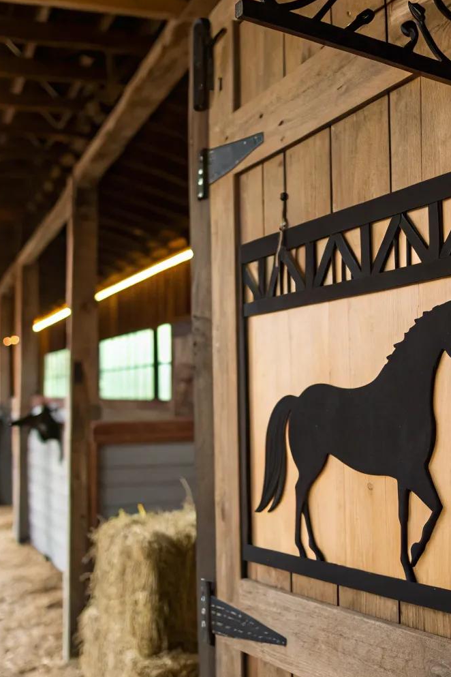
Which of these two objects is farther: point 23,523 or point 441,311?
point 23,523

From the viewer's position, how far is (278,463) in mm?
1725

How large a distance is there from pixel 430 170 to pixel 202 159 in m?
0.90

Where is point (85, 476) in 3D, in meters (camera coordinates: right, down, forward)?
(-0.82, 0.82, 4.42)

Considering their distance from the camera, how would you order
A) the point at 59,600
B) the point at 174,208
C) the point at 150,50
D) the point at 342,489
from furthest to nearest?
the point at 174,208, the point at 59,600, the point at 150,50, the point at 342,489

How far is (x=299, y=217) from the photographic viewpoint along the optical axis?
5.57 ft

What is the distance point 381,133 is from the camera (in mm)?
1475

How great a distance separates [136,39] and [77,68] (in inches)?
21.1

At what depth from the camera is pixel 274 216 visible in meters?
1.79

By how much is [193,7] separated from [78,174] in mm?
2025

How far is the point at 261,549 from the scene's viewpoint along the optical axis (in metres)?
1.77

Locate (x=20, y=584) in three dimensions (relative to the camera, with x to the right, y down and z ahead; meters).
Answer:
(-1.62, 1.95, 5.91)

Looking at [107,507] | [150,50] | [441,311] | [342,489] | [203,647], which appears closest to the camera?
[441,311]

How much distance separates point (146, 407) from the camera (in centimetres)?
551

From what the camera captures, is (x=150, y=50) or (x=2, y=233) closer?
(x=150, y=50)

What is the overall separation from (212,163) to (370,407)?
3.03 feet

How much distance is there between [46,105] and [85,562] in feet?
8.59

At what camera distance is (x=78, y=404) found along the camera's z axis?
4.47 metres

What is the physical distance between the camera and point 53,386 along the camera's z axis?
1231cm

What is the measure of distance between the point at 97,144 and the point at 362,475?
125 inches

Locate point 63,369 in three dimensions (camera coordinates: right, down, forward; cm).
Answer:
(-235, 46, 1102)

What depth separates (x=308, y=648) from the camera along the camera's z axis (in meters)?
1.58

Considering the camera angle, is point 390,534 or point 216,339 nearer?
point 390,534
